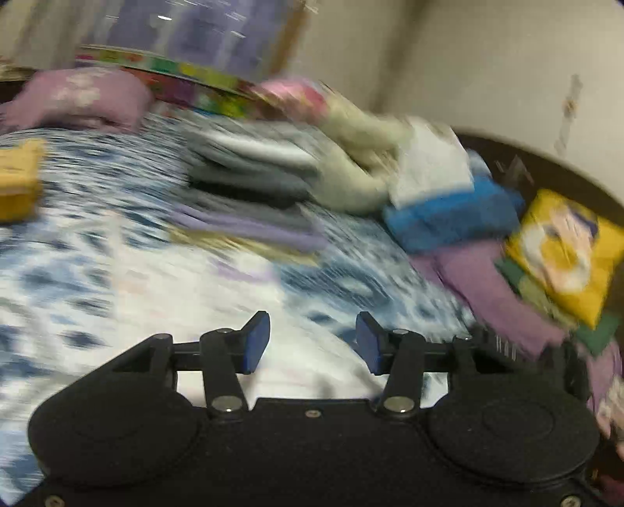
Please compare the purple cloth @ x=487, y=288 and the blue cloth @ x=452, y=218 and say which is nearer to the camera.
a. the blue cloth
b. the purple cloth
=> b.
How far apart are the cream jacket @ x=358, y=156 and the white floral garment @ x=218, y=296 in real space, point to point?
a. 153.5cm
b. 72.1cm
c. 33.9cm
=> b.
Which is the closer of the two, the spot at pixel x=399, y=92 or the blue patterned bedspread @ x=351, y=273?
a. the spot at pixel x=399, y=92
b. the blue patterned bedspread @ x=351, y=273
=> b.
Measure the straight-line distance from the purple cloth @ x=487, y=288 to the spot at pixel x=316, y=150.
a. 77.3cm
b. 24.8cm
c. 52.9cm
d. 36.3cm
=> c.
